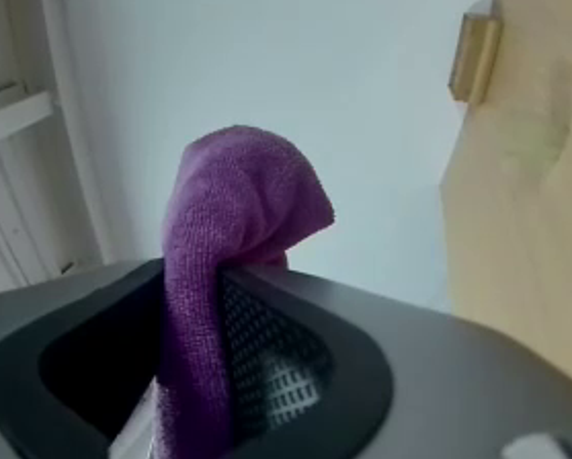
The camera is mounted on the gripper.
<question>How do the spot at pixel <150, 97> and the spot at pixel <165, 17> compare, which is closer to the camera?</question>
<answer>The spot at pixel <165, 17>.</answer>
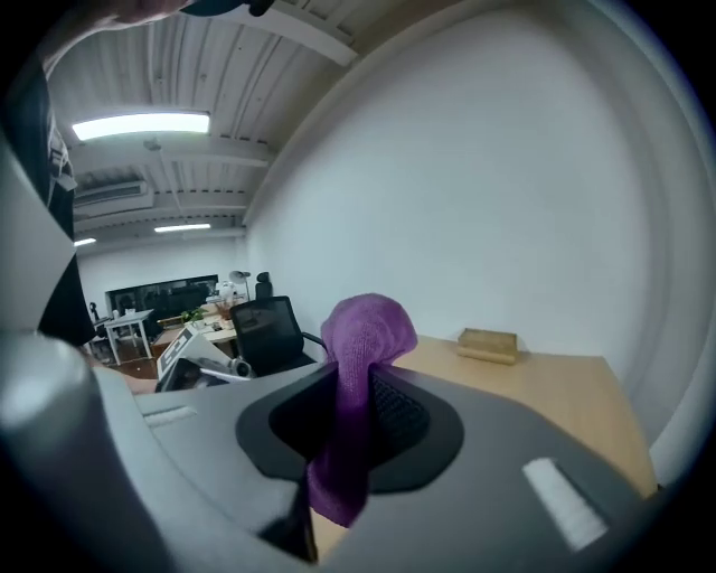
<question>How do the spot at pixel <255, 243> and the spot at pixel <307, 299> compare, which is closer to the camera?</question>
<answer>The spot at pixel <307, 299>.</answer>
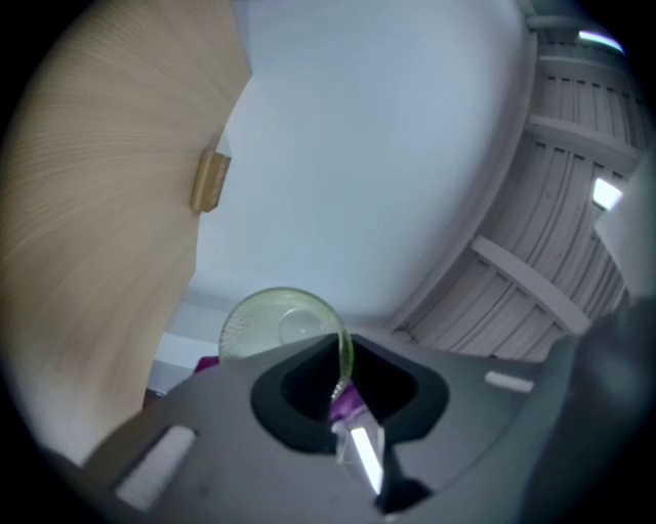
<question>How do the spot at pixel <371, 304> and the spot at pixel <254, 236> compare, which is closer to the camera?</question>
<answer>The spot at pixel <254, 236>.</answer>
